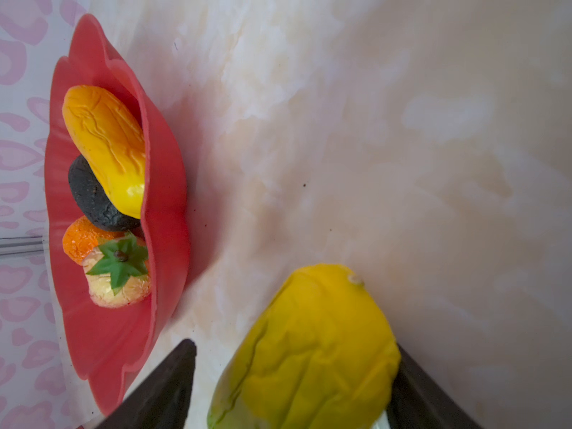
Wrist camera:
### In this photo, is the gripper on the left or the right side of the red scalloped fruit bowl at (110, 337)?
Right

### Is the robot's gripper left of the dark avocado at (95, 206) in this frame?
Nope

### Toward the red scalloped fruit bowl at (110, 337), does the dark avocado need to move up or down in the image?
Down

